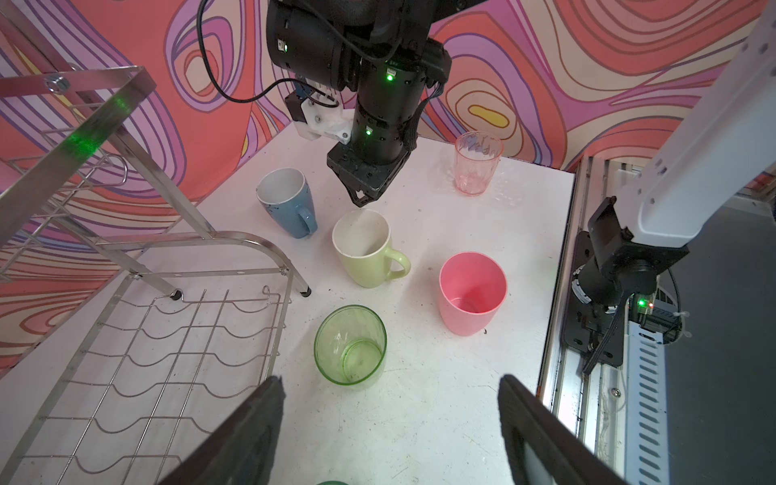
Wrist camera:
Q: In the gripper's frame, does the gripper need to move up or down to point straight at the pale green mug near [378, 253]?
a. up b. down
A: b
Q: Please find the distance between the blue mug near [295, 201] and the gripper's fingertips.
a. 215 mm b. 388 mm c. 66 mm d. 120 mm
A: b
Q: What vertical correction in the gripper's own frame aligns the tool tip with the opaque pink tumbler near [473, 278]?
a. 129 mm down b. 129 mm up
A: a
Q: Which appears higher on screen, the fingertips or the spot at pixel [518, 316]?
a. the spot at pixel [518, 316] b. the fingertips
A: a
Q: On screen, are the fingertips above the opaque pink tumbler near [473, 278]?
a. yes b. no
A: b
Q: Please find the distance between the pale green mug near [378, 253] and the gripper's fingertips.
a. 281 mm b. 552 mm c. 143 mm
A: a
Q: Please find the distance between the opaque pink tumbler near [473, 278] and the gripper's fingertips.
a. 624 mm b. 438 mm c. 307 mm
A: c
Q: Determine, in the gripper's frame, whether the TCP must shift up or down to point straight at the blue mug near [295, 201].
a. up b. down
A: b
